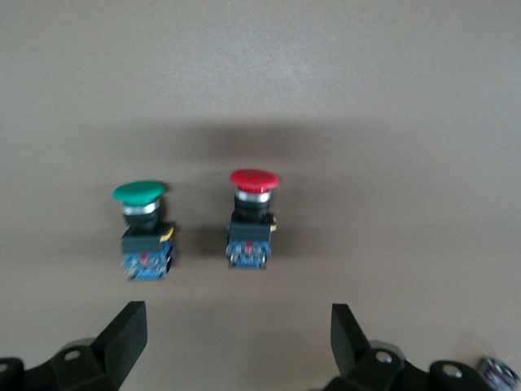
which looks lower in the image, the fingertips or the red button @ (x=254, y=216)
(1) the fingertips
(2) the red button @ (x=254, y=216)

(1) the fingertips

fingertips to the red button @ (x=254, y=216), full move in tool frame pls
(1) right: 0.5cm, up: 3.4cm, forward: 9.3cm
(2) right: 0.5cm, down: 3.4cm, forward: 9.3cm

(1) right: 0.5cm, up: 3.4cm, forward: 9.3cm

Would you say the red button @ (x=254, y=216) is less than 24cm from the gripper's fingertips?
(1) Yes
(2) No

(1) Yes

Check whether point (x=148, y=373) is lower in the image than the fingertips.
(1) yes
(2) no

(1) yes

